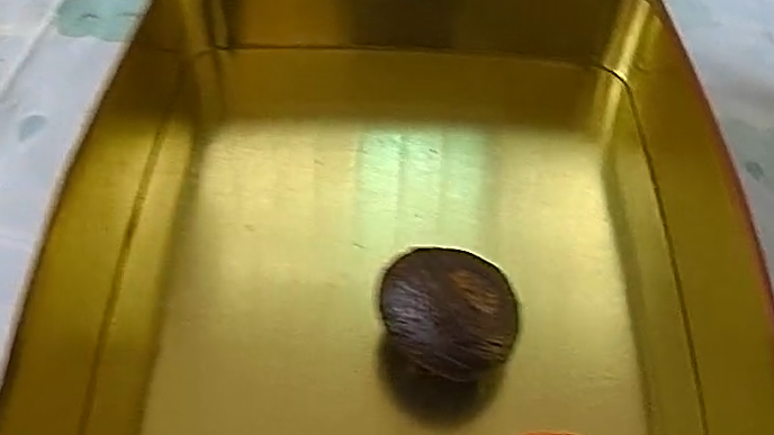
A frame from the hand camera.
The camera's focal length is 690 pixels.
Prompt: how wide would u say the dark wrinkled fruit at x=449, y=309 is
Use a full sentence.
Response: The breadth of the dark wrinkled fruit at x=449, y=309 is about 37 millimeters.

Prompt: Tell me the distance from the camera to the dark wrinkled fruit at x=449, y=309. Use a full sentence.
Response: In this image, the depth of the dark wrinkled fruit at x=449, y=309 is roughly 169 millimeters.

